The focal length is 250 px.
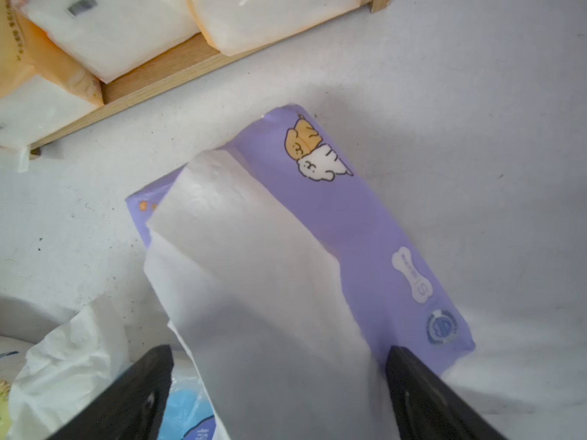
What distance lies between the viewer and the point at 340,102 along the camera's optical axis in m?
0.168

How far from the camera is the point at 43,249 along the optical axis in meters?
0.205

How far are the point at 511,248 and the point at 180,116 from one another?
0.235 meters

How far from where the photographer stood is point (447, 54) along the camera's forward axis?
0.524 ft

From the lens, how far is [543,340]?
5.60 inches

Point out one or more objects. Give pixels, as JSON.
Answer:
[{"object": "purple pack", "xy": [356, 228]}]

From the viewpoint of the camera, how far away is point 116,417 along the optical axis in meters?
0.064

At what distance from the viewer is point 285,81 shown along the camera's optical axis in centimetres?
17.6

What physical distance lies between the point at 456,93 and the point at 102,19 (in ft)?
0.706

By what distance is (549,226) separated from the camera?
14.5cm

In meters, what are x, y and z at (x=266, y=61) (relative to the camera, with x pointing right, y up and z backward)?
(-0.020, 0.108, -0.179)

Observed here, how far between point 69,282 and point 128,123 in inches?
5.30

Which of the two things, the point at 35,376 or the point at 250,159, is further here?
the point at 35,376

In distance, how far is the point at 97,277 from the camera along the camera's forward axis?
19.3 cm

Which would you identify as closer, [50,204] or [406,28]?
[406,28]

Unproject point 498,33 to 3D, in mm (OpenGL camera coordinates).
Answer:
(124, 106, -156)

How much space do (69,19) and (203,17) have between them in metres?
0.076
